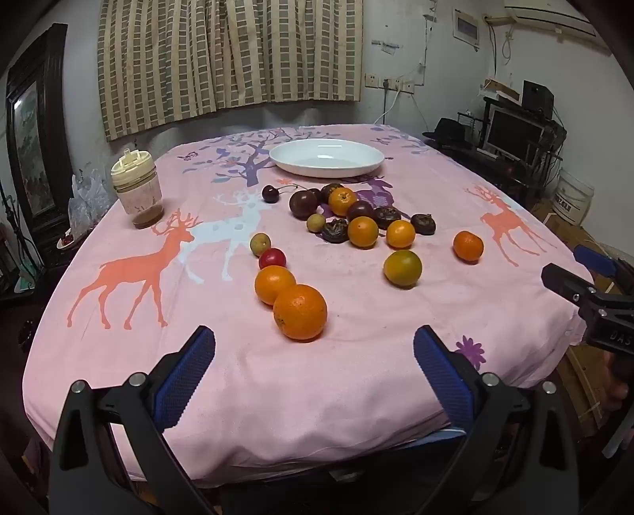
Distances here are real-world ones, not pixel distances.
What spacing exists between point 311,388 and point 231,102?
125.0 cm

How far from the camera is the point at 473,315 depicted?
0.620ft

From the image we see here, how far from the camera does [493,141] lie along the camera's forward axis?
3.808ft

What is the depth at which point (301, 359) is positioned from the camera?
0.566ft

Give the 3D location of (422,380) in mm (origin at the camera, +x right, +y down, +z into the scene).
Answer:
(80, 88, 150)

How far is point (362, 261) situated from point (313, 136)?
61.6 centimetres

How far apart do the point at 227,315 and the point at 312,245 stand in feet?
0.436

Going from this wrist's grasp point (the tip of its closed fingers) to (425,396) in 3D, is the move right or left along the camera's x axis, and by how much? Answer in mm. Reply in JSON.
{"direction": "right", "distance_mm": 80}

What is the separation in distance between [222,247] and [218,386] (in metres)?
0.185

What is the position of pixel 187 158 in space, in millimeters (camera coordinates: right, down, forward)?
(-366, -298, 596)

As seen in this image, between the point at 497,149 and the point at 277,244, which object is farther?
the point at 497,149

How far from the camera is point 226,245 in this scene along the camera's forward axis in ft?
0.970

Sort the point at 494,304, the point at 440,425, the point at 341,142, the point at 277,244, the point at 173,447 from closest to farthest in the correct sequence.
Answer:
the point at 173,447 → the point at 440,425 → the point at 494,304 → the point at 277,244 → the point at 341,142

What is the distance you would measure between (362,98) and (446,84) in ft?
2.071

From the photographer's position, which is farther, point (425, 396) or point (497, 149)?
point (497, 149)

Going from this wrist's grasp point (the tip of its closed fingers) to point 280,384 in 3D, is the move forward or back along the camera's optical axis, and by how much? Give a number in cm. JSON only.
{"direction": "forward", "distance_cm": 2.4}

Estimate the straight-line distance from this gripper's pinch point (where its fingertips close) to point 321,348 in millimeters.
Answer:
61

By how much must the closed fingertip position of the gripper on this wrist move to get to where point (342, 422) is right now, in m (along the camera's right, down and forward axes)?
(0.020, 0.072, 0.004)

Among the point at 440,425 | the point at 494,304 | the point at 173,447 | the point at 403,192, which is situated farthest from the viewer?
the point at 403,192

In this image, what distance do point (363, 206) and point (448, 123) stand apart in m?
1.293

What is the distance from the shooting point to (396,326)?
19.6cm

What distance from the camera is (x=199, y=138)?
43.48 inches

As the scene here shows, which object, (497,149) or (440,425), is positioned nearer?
(440,425)

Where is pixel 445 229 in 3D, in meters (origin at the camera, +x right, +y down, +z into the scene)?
(0.195, -0.046, 0.322)

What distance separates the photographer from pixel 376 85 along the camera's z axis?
110.7cm

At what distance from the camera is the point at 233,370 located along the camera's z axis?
0.162 metres

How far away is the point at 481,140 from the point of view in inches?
49.52
